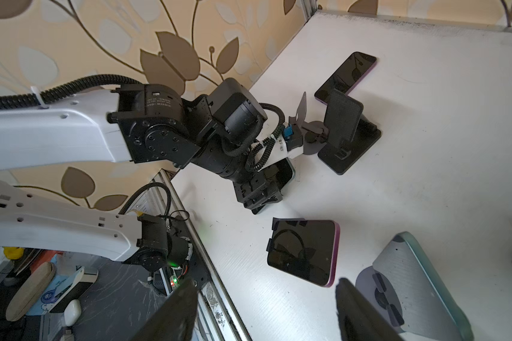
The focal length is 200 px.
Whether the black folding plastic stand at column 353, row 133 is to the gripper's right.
Yes

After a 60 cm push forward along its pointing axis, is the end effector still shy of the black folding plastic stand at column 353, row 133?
No

